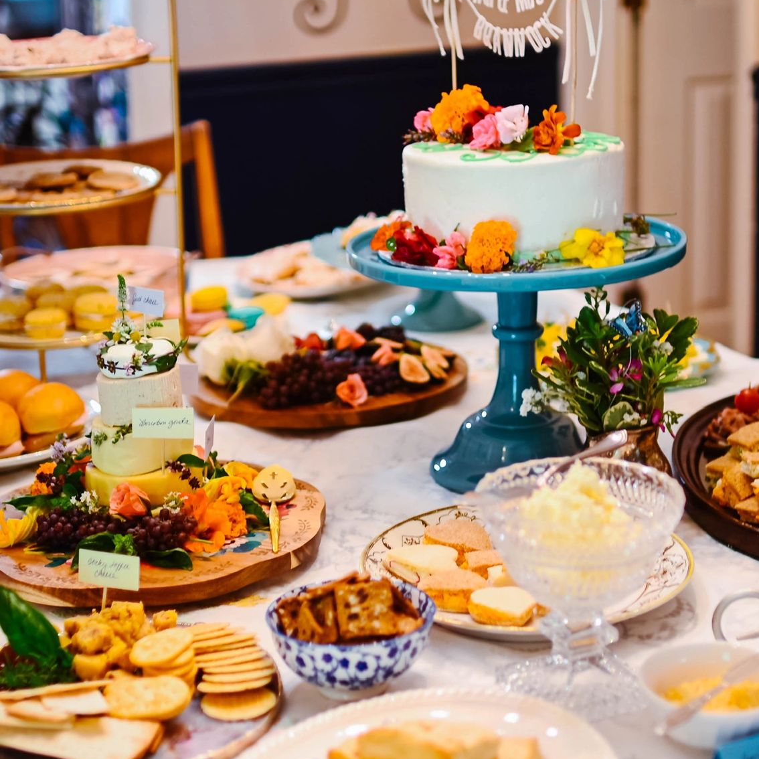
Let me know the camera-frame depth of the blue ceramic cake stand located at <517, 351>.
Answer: 1.82 m.
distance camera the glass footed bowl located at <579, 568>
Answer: 1.35 m.
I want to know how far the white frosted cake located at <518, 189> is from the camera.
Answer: 1.72 m.
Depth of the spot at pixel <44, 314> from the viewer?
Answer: 2.05 m.
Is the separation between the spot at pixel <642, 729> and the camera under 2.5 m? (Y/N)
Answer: Y.
